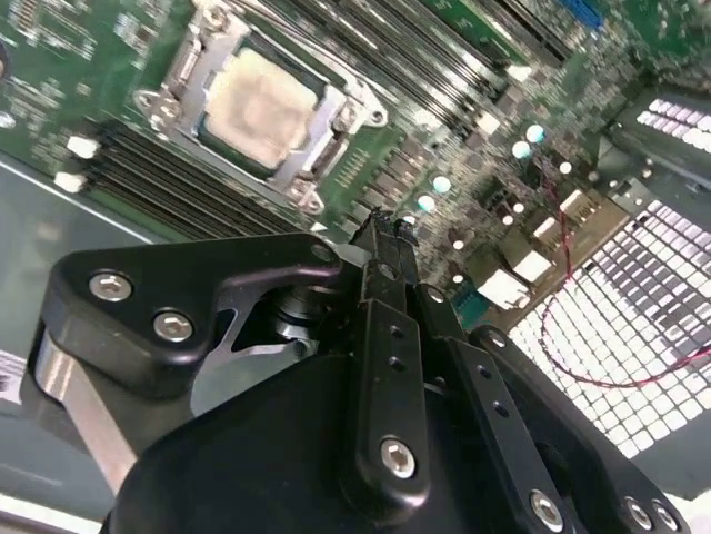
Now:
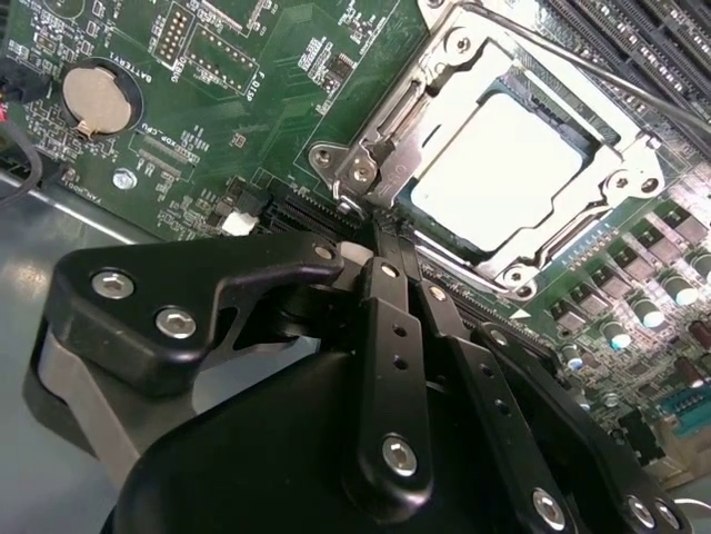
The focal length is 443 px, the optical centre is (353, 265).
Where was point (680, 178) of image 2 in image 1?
[399, 112]
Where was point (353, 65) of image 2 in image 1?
[153, 33]
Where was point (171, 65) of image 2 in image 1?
[29, 34]
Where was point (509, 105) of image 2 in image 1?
[257, 57]
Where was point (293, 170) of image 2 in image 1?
[126, 111]
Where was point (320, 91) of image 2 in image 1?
[133, 51]
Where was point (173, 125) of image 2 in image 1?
[34, 77]
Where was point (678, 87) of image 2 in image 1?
[373, 45]
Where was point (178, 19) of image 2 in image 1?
out of view
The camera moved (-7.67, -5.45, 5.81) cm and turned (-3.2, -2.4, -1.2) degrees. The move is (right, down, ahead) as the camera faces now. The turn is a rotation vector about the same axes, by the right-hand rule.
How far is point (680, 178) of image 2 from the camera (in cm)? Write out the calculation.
In image 1: (399, 112)
Lens distortion: small
With the camera's turn undone = (399, 112) rotated by (3.2, 2.4, 1.2) degrees = (423, 84)
Disparity in x = 423 - 680 = -257 px
Pixels from centre = 423 - 353 = 70 px
Depth = (focal length · move right - pixels from centre · move ahead) / disparity = (443 · (-7.67) - 70 · 5.81) / (-257) = (-3397.81 - 406.7) / (-257) = -3804.51 / (-257) = 14.8 cm
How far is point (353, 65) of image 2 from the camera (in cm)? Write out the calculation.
In image 1: (153, 33)
Lens distortion: small
With the camera's turn undone = (153, 33) rotated by (3.2, 2.4, 1.2) degrees = (174, 1)
Disparity in x = 174 - 353 = -179 px
Pixels from centre = 174 - 353 = -179 px
Depth = (focal length · move right - pixels from centre · move ahead) / disparity = (443 · (-7.67) - (-179) · 5.81) / (-179) = (-3397.81 - (-1039.99)) / (-179) = -2357.82 / (-179) = 13.2 cm
